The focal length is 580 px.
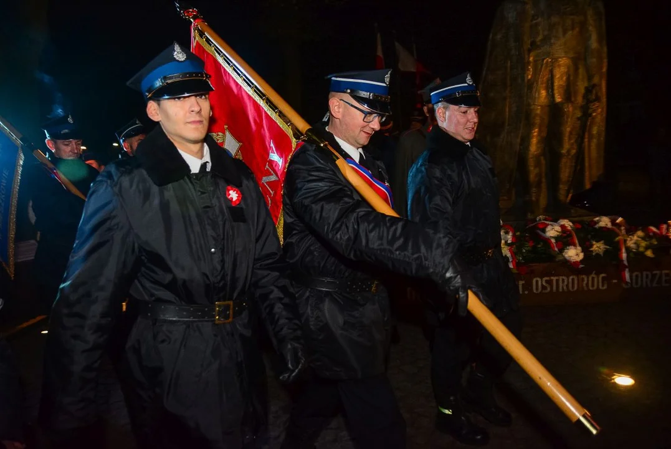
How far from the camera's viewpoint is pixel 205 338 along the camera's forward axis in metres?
2.32

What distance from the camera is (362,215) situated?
2.49 meters

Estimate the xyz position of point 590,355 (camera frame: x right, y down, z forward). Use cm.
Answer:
(224, 115, 511)

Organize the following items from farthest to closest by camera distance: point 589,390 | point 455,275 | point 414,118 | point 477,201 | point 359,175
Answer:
point 414,118 → point 589,390 → point 477,201 → point 359,175 → point 455,275

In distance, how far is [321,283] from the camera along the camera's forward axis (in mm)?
2965

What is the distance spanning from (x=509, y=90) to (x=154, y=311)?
6.27 m

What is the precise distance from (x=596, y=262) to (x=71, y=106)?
13666mm

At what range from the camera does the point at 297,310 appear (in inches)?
107

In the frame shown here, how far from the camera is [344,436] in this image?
396 centimetres

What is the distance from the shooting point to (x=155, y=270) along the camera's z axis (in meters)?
2.31

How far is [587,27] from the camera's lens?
7.21 meters

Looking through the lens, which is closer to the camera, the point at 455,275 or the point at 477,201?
the point at 455,275

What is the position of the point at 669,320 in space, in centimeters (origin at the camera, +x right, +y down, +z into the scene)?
(336, 97, 585)

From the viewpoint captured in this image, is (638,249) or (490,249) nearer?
(490,249)

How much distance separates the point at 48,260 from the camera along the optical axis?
5301 mm

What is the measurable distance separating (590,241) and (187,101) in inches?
217

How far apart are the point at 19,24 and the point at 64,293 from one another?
7969mm

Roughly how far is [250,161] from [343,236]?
1076mm

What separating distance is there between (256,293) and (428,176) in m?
1.43

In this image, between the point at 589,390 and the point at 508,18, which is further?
the point at 508,18

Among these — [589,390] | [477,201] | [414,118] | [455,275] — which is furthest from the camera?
[414,118]

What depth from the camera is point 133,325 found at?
239 centimetres

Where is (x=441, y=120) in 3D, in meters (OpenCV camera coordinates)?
(0.70, -0.69, 3.85)
